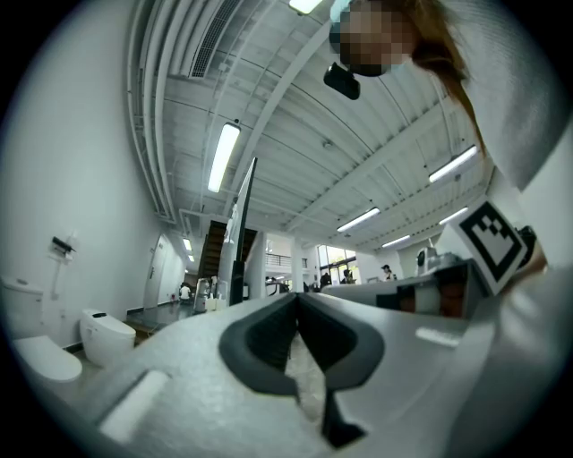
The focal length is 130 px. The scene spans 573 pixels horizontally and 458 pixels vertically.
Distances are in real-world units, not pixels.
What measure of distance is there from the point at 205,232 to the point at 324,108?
3.834 m

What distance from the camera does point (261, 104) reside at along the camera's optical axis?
3.771ft

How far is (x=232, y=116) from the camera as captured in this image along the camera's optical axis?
1230mm

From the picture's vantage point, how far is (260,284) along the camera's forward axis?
9.143 ft

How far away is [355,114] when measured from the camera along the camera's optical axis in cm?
123.4

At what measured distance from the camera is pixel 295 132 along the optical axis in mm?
1479

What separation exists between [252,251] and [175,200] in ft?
7.423

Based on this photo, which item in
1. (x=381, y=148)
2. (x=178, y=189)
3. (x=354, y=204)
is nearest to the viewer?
(x=381, y=148)

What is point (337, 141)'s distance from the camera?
5.191 ft

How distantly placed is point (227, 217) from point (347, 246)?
3.569 meters

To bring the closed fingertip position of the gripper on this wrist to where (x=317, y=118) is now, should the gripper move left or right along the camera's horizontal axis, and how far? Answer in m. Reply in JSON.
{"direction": "right", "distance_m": 0.291}

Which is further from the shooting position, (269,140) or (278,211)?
(278,211)

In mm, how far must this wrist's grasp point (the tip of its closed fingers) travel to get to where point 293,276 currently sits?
3289

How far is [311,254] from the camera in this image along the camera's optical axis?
13.288 feet

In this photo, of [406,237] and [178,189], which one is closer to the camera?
[178,189]

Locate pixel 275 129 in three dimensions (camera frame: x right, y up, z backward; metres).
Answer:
(-0.199, 1.184, -1.424)

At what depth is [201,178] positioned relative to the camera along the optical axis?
6.549ft

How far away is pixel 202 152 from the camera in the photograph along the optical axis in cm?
158.2

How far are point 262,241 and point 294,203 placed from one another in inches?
48.83

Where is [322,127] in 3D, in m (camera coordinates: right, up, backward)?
(0.379, 1.213, -1.410)

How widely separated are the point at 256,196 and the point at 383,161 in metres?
2.245

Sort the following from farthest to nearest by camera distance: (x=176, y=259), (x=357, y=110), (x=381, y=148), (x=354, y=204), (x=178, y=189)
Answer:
(x=176, y=259)
(x=354, y=204)
(x=178, y=189)
(x=381, y=148)
(x=357, y=110)

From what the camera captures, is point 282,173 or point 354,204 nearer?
point 282,173

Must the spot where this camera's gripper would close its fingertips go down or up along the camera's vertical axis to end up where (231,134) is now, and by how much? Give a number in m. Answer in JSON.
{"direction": "up", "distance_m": 0.995}

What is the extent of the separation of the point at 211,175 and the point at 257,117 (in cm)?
95.6

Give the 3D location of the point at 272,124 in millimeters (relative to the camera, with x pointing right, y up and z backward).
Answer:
(-226, 1211, -1371)

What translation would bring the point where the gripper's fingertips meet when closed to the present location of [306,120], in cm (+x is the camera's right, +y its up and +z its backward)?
(16.6, 129.9, -122.4)
